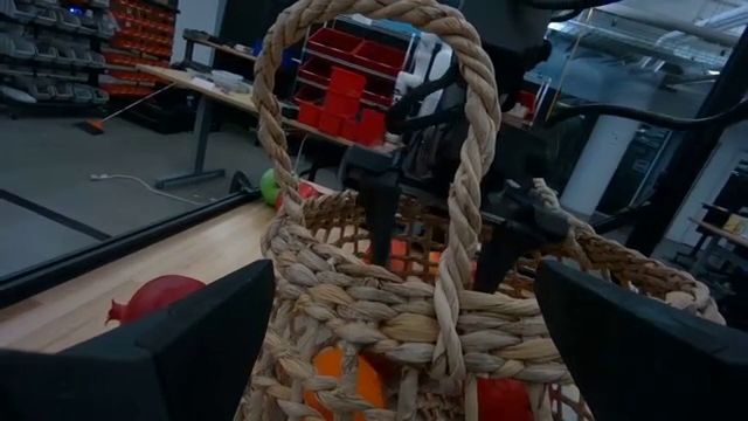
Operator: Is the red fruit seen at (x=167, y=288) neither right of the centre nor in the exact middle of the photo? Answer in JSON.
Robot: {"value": "yes"}
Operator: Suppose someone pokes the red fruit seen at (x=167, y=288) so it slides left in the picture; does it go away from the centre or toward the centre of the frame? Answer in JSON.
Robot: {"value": "away from the centre"}
